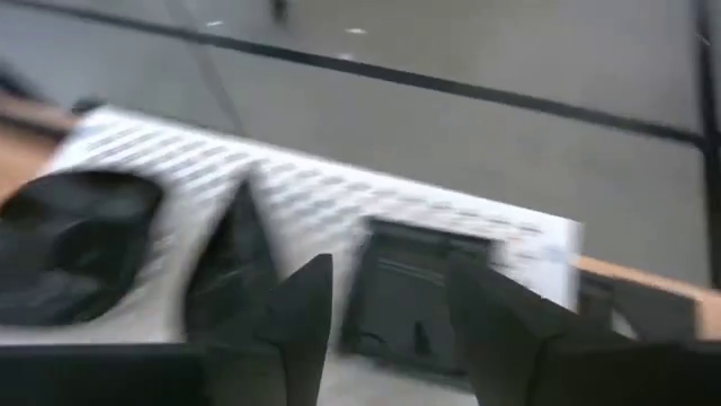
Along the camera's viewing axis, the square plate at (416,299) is 0.17 meters out.
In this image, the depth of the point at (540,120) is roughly 1.41 meters.
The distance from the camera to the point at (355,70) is 1.59 meters.
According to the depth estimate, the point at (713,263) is 1.13 meters from the camera.
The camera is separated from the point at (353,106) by 1.50 meters.
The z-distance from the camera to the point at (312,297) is 0.08 meters.
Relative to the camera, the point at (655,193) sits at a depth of 1.24 meters.
